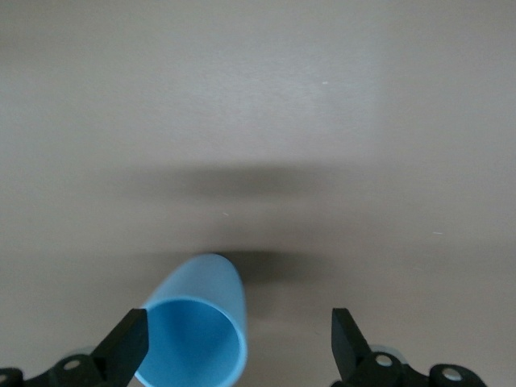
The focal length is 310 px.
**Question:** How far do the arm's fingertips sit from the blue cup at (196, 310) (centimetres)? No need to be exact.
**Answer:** The straight-line distance between the gripper tips and the blue cup at (196, 310) is 15cm.

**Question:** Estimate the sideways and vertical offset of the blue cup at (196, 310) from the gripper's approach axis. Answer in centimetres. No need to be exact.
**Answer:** Aligning the claw with the blue cup at (196, 310) in the gripper's frame takes 5cm to the left and 6cm down.

